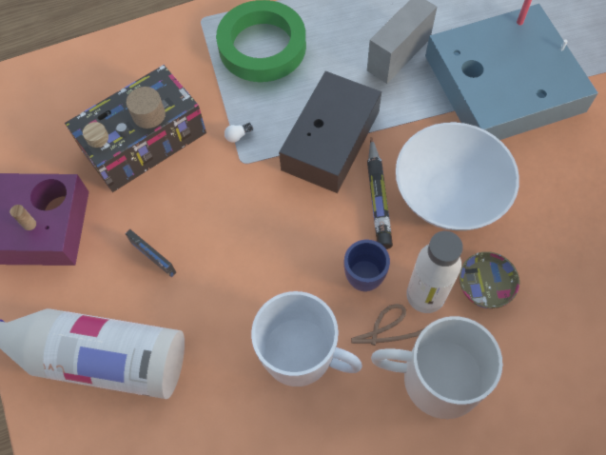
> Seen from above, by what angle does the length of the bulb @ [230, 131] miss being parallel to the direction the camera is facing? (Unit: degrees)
about 69°
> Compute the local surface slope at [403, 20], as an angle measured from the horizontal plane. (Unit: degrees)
about 0°
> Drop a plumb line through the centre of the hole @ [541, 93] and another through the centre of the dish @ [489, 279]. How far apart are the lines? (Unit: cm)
about 23.5 centimetres
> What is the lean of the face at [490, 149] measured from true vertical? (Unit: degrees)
about 26°
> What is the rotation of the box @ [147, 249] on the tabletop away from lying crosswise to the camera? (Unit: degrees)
about 40°
